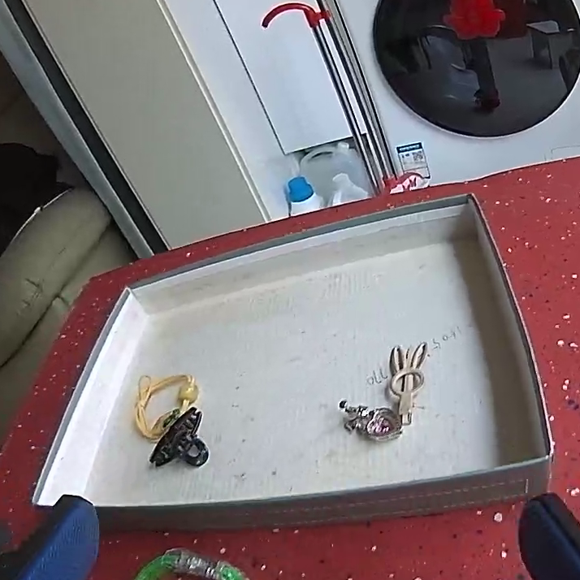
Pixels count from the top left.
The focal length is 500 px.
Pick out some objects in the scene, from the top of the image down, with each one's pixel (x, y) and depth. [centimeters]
- white shallow box: [273, 335]; 34.2 cm
- beige bunny hair clip: [406, 379]; 26.9 cm
- yellow hair tie: [188, 394]; 31.8 cm
- silver hair clip: [378, 424]; 25.6 cm
- black hair claw clip: [179, 440]; 28.4 cm

